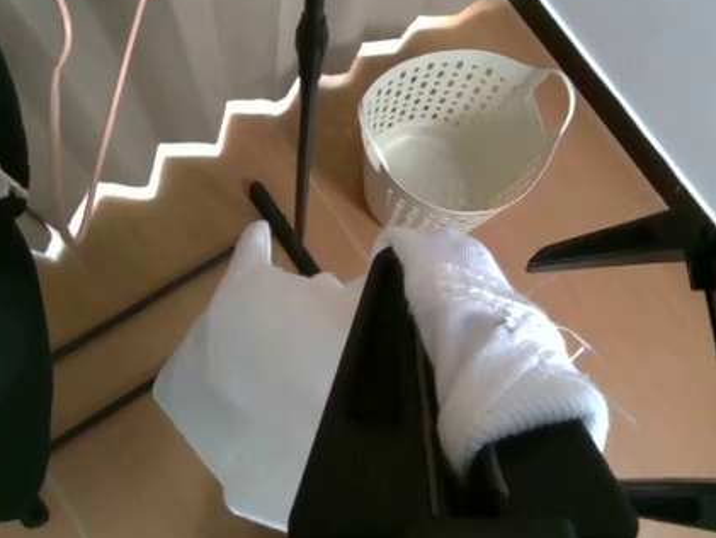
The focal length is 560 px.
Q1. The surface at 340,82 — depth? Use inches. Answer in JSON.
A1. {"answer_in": 60.5}

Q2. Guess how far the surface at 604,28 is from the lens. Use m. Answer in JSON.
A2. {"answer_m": 1.472}

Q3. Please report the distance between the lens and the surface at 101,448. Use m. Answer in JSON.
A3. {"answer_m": 1.212}

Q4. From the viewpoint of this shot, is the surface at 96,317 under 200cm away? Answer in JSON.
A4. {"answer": true}

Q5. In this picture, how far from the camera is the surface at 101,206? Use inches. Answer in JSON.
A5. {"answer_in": 53.5}

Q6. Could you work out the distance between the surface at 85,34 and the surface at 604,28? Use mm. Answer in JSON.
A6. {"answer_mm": 1254}

